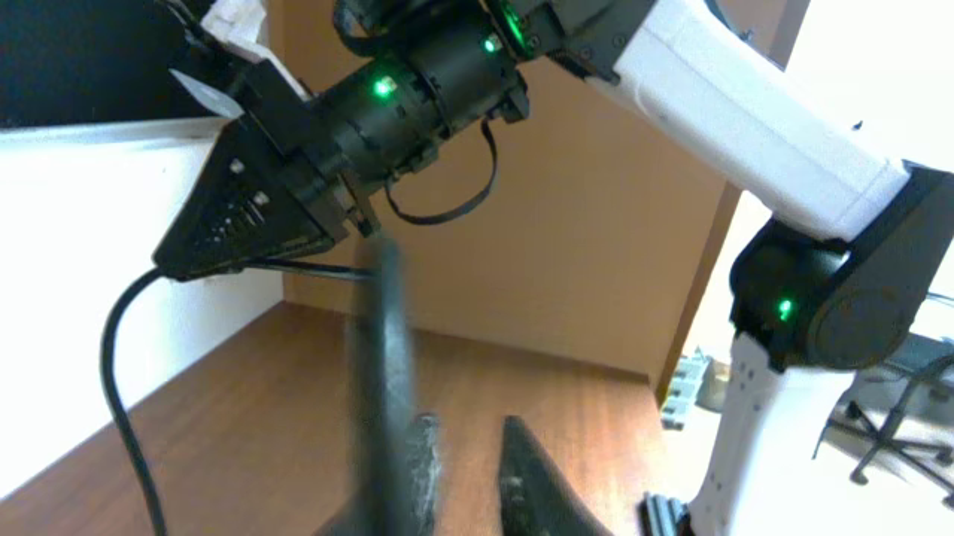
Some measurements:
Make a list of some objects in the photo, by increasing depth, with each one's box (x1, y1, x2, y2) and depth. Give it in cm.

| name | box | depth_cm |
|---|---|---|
| white panel | [0, 127, 282, 497] | 58.6 |
| brown cardboard panel | [282, 1, 724, 381] | 91.9 |
| black office chair | [827, 335, 954, 509] | 195.6 |

